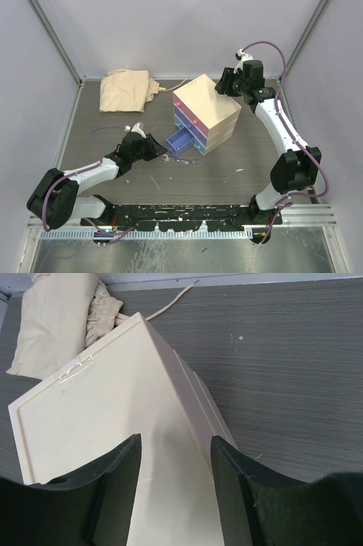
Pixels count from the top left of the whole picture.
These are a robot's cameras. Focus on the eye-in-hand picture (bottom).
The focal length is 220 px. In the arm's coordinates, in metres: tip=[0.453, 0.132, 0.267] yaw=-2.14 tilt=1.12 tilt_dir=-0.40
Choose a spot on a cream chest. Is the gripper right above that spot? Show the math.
Cream chest: at (102, 416)
Going straight down, the gripper lands at: (181, 440)
Gap right in the picture ≈ -0.070 m
Gap up in the picture ≈ 0.022 m
Picture right, in the arm's axes = (cos(yaw), sin(yaw)) = (cos(-2.14), sin(-2.14)) = (-0.539, -0.842)
Picture up, in the arm's axes = (-sin(yaw), cos(yaw)) = (0.842, -0.539)
Move = gap right · picture right + gap up · picture up = -0.070 · (-0.539, -0.842) + 0.022 · (0.842, -0.539) = (0.056, 0.047) m
Target = tip + move = (0.453, 0.132) + (0.056, 0.047) = (0.509, 0.179) m
Length of the move = √(0.056² + 0.047²) = 0.073 m
Lined up (within 0.02 m)? 0.073 ≥ 0.02, so no
